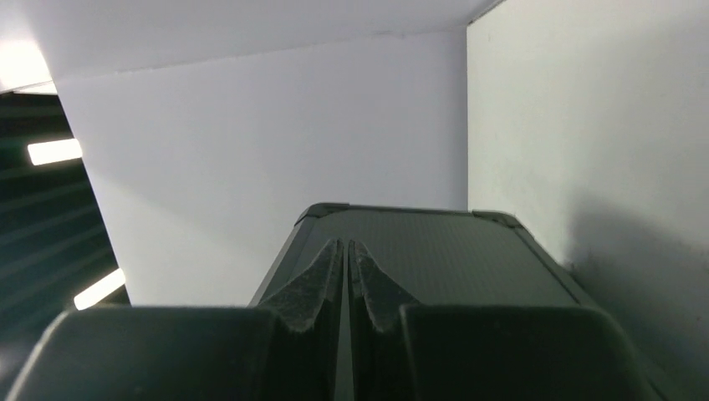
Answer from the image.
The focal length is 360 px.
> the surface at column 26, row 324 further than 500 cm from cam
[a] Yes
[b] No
b
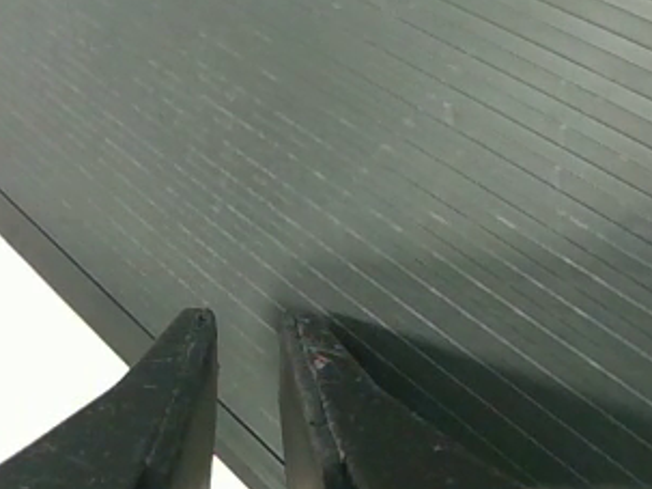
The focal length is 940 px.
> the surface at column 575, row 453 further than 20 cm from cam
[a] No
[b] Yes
a
